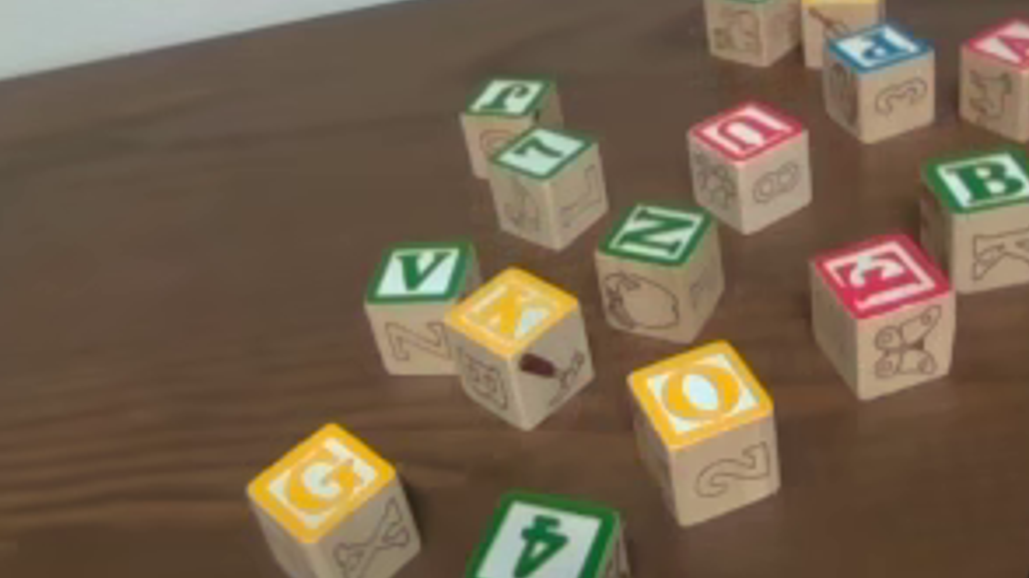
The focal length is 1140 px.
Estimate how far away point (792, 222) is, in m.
0.389
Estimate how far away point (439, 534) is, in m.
0.307
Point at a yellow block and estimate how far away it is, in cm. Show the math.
Position in the image: (313, 485)
Endpoints: (278, 518), (364, 446)
Size in pixels = sqrt((364 - 278)^2 + (518 - 446)^2) = 112 px
True size: about 2.8 cm
Distance from the camera = focal length * true size / size in pixels = 1140 * 2.8 / 112 = 28.5 cm
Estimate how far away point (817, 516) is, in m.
0.286
